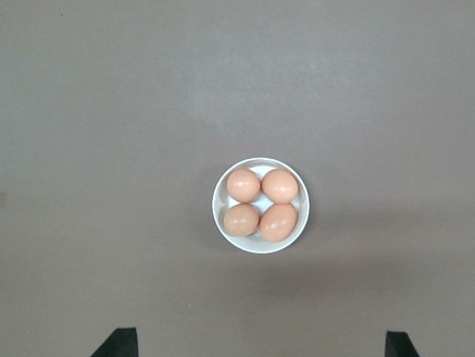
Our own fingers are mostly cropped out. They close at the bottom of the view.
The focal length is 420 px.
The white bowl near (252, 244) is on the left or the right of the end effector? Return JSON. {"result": "left"}
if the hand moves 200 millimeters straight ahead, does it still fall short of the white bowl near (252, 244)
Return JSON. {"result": true}
